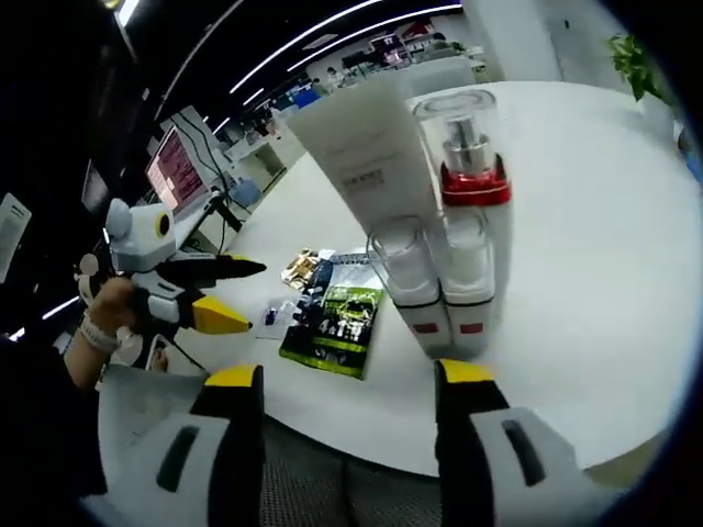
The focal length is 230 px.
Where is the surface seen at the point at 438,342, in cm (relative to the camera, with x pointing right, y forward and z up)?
(6.4, 15.1, -5.7)

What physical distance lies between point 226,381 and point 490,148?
0.158 m

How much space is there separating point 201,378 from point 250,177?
3668 millimetres

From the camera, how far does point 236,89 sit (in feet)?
12.767

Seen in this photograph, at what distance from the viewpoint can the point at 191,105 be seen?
3.089 m

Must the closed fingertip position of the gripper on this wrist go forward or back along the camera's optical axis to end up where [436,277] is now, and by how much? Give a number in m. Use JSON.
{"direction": "back", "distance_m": 0.022}

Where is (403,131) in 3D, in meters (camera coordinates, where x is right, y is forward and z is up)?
(0.024, 0.087, 0.058)

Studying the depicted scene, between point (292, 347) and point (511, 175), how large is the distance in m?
0.369

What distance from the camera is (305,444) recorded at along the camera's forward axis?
17.2cm

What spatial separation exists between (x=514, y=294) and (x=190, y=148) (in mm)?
692

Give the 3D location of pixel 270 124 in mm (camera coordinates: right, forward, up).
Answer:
(-1126, 2742, 1981)

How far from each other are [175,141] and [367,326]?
2.096ft

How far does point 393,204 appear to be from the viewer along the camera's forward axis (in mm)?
115

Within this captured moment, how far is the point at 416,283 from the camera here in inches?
4.25

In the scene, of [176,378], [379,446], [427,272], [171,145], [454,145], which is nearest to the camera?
[454,145]

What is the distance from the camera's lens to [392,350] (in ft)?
0.627

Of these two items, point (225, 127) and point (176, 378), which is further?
point (225, 127)

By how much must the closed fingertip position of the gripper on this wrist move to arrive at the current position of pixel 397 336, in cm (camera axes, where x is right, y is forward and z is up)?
(3.1, 7.0, -1.1)

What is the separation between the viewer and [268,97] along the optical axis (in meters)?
4.297

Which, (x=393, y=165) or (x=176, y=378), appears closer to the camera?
(x=393, y=165)

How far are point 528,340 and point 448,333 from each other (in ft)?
0.255

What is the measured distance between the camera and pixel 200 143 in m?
3.299

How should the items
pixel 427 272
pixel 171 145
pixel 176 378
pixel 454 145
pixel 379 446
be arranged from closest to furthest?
1. pixel 454 145
2. pixel 427 272
3. pixel 379 446
4. pixel 176 378
5. pixel 171 145

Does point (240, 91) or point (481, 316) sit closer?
point (481, 316)

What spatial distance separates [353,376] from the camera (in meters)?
0.190

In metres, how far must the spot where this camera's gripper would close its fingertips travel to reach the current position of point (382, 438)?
0.084

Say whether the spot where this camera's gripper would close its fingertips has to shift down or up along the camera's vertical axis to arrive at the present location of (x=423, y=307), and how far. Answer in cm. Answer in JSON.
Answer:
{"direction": "up", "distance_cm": 3.1}
